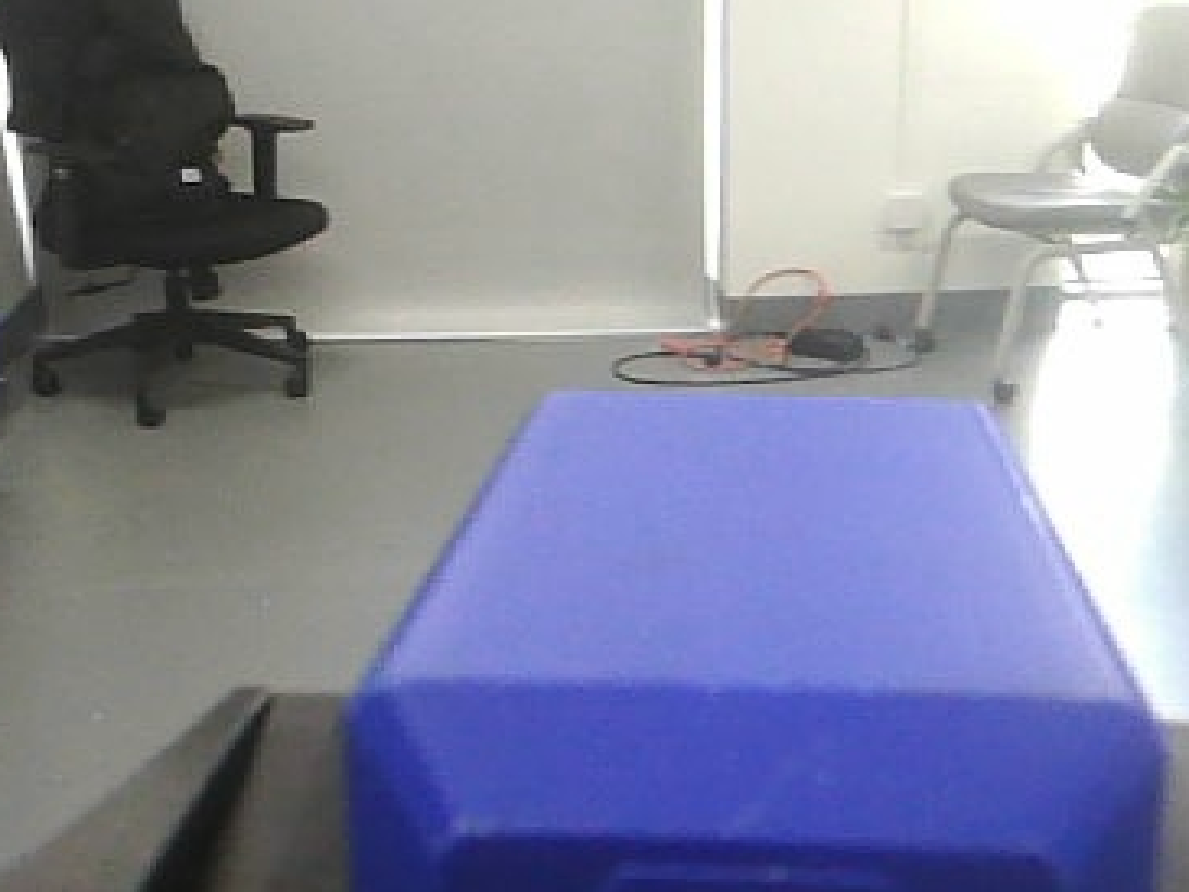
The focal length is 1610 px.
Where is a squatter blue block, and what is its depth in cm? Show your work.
Pixel: (757, 760)
Edge pixels: (356, 857), (1151, 857)
Size in the image = 1151 - 356 = 795 px
Physical size ≈ 4.0 cm
Depth = focal length * physical size / size in the image = 1610 * 4.0 / 795 = 8.1 cm
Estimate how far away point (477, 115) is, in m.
3.560
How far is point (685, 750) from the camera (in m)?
0.078
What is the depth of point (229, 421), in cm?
320.4
